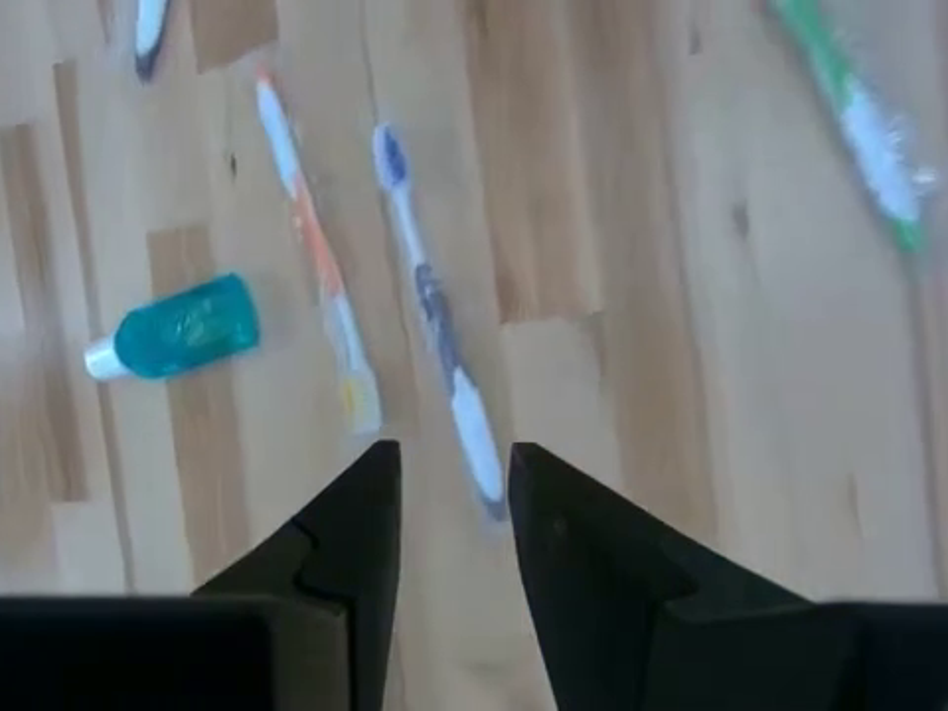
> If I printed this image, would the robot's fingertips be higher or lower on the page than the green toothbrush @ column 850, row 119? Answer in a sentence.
The robot's fingertips are lower in the image.
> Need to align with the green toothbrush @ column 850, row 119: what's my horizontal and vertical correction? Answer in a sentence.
Go 165 mm right and 56 mm up.
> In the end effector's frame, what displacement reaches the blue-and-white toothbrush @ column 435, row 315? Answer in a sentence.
In the gripper's frame, the offset from the fingertips to the blue-and-white toothbrush @ column 435, row 315 is 7 mm right, 30 mm down and 188 mm forward.
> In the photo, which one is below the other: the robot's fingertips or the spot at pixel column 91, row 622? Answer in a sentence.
The spot at pixel column 91, row 622 appears below the robot's fingertips in the photo.
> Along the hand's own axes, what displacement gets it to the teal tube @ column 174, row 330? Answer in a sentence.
The hand-frame displacement from the fingertips to the teal tube @ column 174, row 330 is 119 mm left, 42 mm down and 201 mm forward.
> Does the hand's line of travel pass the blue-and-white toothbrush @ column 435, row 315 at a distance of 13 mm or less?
Nope.
